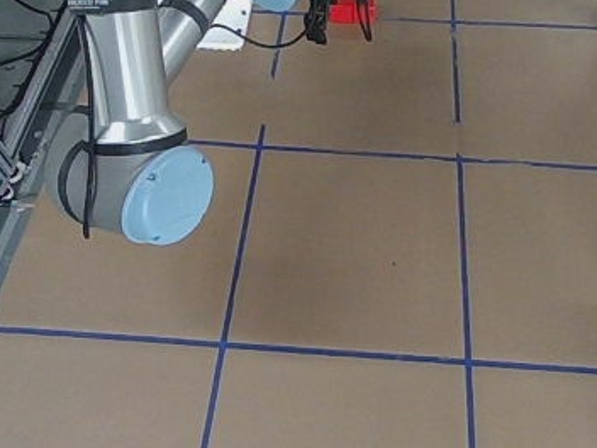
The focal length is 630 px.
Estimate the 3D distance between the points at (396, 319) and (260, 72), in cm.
62.7
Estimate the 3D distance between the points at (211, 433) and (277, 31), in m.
0.877
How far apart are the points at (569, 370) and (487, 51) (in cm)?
71.6
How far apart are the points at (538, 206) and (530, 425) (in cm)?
39.9
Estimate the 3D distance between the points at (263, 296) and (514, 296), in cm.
43.0
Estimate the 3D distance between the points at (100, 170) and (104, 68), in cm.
11.1
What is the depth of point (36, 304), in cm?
106.1
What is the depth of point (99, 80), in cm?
66.9
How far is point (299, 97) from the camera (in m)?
1.331
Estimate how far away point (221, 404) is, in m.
0.970
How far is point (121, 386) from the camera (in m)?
0.985
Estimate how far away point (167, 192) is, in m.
0.688
